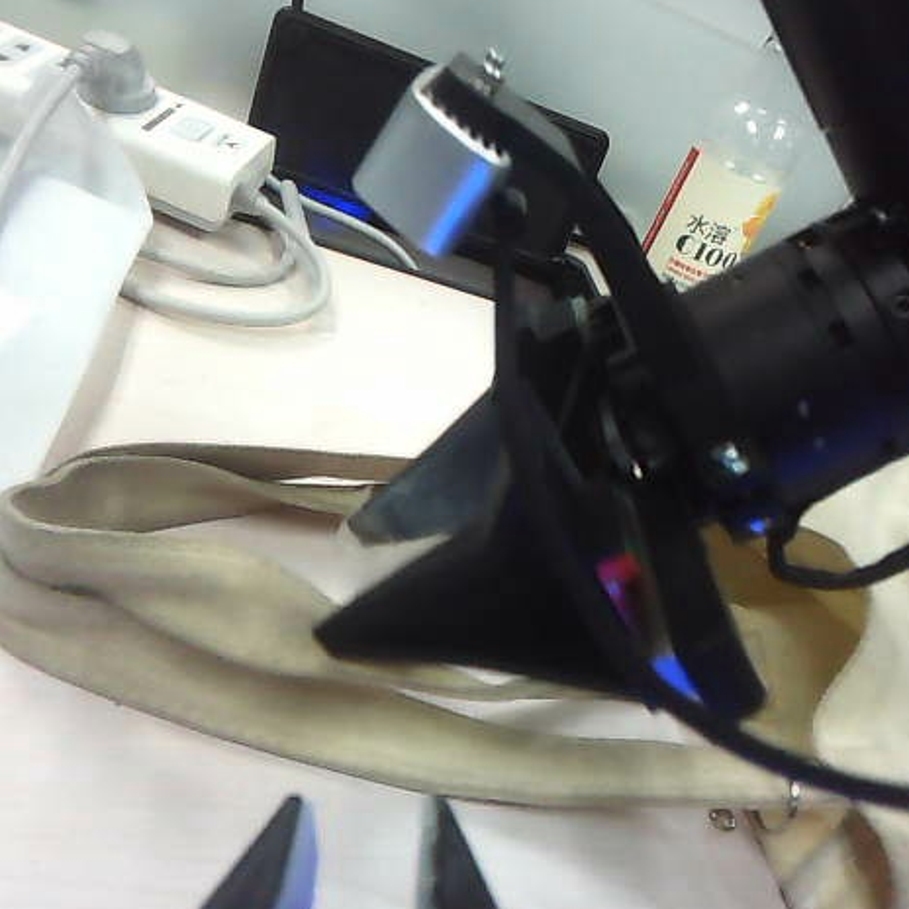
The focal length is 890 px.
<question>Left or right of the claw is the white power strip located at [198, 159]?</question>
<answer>I'd say left.</answer>
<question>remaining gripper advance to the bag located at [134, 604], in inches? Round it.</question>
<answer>It's 4 inches.</answer>
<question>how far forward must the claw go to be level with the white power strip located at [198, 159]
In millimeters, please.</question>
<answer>Approx. 373 millimeters.</answer>
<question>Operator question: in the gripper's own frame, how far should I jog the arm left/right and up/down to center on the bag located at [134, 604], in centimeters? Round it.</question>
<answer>Aligning the claw with the bag located at [134, 604] in the gripper's own frame takes 7 centimeters to the left and 6 centimeters down.</answer>
